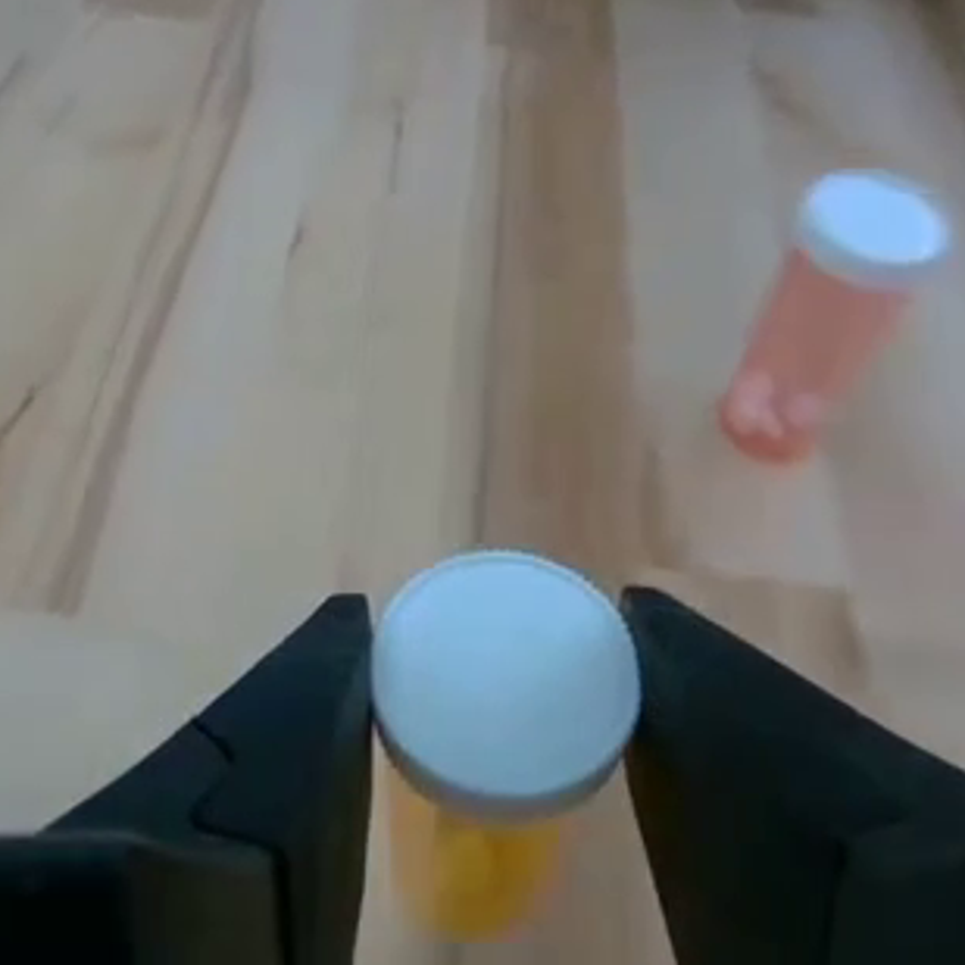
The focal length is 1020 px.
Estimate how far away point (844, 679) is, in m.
0.197
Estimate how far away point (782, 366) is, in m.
0.214
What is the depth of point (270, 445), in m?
0.223
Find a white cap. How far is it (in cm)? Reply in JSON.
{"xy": [504, 676], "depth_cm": 9.5}
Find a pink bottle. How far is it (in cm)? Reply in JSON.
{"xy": [872, 238], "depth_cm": 18.4}
